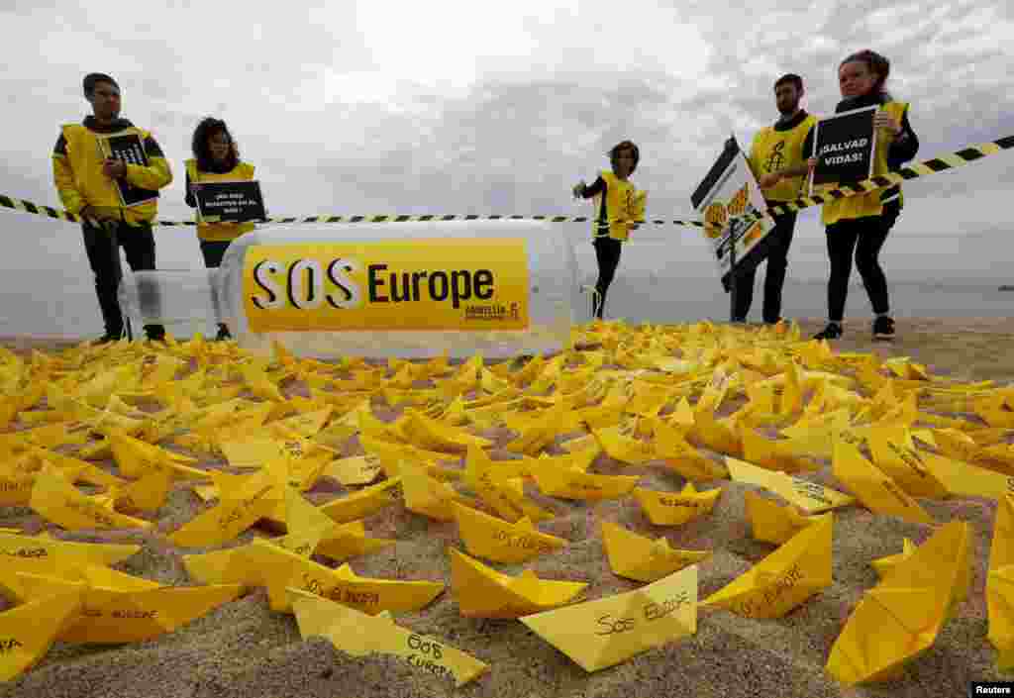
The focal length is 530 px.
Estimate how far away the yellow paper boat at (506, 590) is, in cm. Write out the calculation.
Opposite edges: (449, 561), (583, 595)
True size ≈ 19.4 cm
Size in pixels = √((583 − 449)² + (595 − 561)²) = 138 px
Distance from the camera = focal length × true size / size in pixels = 530 × 19.4 / 138 = 74.5 cm
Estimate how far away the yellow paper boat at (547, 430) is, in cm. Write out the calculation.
Opposite edges: (508, 450), (575, 410)
True size ≈ 21.8 cm
Size in pixels = √((575 − 508)² + (450 − 410)²) = 78 px
Distance from the camera = focal length × true size / size in pixels = 530 × 21.8 / 78 = 148.1 cm
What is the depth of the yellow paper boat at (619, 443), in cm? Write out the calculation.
Opposite edges: (593, 431), (650, 461)
True size ≈ 16.9 cm
Size in pixels = √((650 − 593)² + (461 − 431)²) = 64 px
Distance from the camera = focal length × true size / size in pixels = 530 × 16.9 / 64 = 140.0 cm
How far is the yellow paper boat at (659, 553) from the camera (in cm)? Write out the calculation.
Opposite edges: (599, 525), (705, 557)
True size ≈ 17.9 cm
Size in pixels = √((705 − 599)² + (557 − 525)²) = 111 px
Distance from the camera = focal length × true size / size in pixels = 530 × 17.9 / 111 = 85.5 cm
